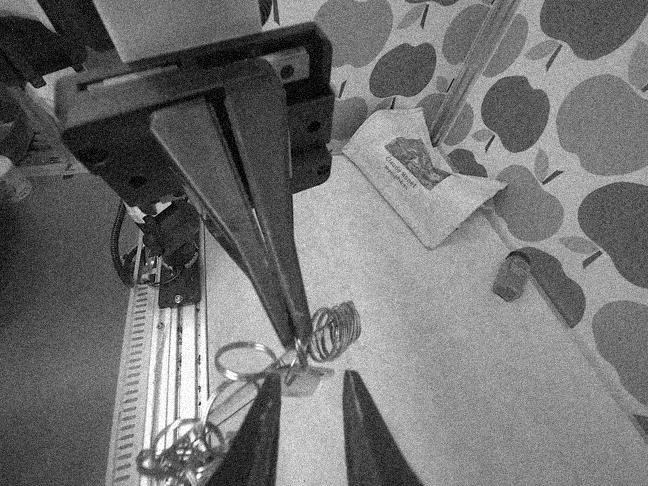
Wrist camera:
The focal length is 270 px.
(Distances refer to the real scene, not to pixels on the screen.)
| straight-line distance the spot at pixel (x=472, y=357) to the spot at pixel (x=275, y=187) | 0.578 metres. |
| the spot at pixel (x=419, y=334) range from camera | 0.542 metres. |
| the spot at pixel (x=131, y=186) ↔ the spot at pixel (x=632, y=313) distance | 0.780 metres. |
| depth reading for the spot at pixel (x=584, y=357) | 0.574 metres. |
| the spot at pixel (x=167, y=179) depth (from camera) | 0.114 metres. |
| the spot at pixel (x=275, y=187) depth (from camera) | 0.087 metres. |
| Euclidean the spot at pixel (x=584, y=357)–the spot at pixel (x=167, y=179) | 0.778 metres. |
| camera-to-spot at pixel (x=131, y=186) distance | 0.108 metres. |
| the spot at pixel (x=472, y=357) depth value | 0.535 metres. |
